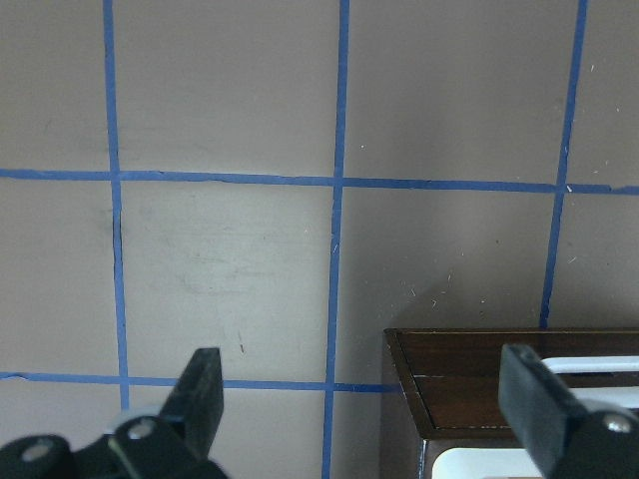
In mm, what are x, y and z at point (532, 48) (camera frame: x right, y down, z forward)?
(209, -194, 474)

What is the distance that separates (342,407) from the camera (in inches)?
21.21

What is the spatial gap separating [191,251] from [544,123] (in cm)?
39.9

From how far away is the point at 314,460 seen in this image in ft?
1.80

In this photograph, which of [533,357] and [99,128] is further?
[99,128]

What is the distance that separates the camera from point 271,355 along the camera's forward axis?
0.53 metres

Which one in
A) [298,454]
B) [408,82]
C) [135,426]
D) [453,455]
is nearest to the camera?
[135,426]

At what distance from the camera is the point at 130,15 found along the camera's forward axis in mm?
467

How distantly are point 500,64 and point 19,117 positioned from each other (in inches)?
19.70

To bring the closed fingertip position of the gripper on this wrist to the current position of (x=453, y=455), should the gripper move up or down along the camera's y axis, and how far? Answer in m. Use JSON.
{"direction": "down", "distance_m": 0.110}

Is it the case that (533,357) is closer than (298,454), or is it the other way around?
(533,357)

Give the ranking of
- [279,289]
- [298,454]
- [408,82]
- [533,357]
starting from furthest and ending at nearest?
[298,454], [279,289], [408,82], [533,357]

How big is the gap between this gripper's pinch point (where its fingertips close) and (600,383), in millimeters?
339

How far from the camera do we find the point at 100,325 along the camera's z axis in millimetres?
522

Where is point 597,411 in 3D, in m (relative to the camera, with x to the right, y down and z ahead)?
(0.059, 0.038, 0.102)

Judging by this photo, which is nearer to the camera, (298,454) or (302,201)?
(302,201)

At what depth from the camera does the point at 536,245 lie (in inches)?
19.99

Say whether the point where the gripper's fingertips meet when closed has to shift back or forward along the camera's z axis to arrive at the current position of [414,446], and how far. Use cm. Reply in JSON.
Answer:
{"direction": "forward", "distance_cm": 18.3}

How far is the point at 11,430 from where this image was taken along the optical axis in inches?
21.38

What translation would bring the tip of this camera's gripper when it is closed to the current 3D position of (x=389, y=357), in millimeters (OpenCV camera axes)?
(50, 80, 302)

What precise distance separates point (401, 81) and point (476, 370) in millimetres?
293

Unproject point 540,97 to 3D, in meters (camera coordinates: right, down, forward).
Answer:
(0.221, -0.146, 0.482)

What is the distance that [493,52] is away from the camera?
1.557 feet

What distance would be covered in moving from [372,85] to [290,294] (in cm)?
24.0

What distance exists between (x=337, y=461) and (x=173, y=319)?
25.4 centimetres

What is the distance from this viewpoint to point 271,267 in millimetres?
511

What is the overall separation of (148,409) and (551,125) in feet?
1.77
